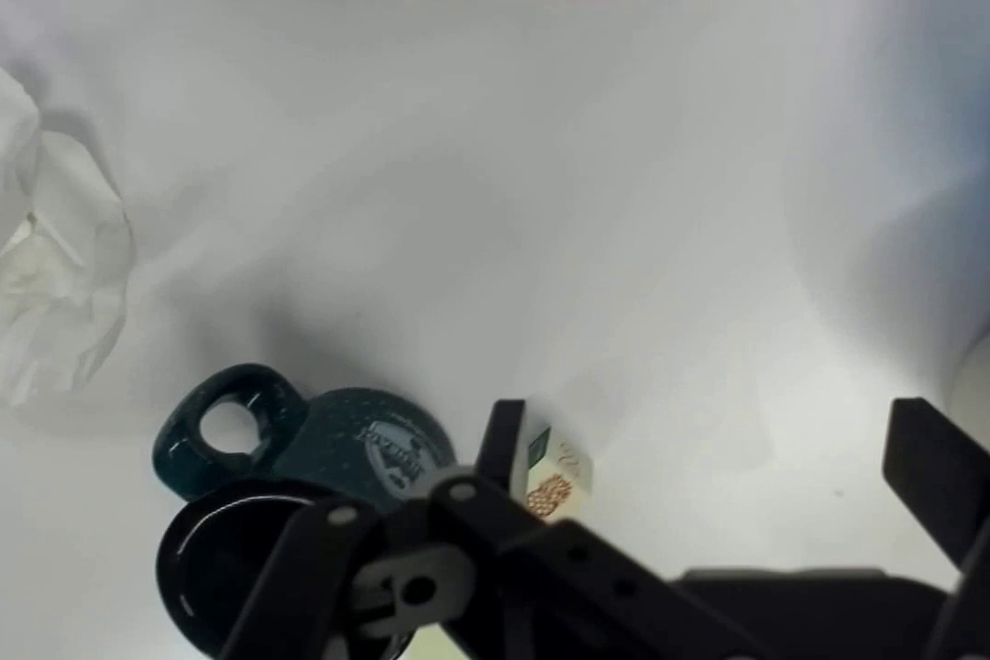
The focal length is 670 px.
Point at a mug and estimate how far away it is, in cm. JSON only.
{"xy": [354, 441], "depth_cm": 28.6}
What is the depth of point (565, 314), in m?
0.317
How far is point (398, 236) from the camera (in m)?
0.307
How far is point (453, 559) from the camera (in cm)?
11.1
